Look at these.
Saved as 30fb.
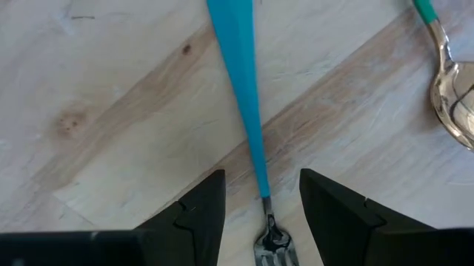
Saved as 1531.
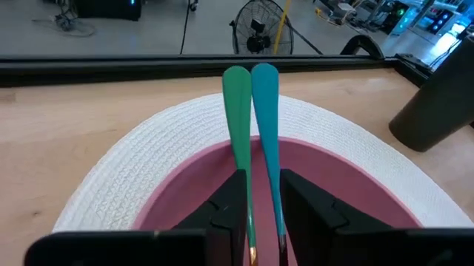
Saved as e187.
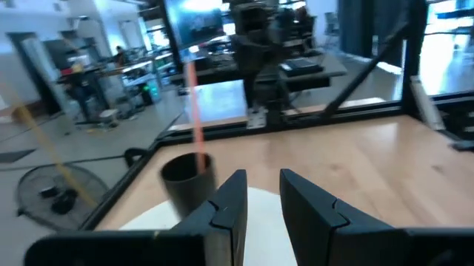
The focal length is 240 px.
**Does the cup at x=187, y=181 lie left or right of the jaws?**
The answer is left.

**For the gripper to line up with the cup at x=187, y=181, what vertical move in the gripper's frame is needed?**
102 millimetres down.

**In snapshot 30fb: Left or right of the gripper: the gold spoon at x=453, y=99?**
The gold spoon at x=453, y=99? right.

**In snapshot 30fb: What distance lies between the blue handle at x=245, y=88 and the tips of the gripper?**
It measures 42 millimetres.

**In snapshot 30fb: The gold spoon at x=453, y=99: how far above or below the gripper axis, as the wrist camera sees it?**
You need 32 millimetres up.

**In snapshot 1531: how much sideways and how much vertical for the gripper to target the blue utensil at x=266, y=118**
Go 4 millimetres to the right and 21 millimetres up.

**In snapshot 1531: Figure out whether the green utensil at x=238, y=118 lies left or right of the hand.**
The green utensil at x=238, y=118? left.

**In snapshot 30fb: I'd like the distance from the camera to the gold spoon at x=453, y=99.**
Looks like 120 millimetres.

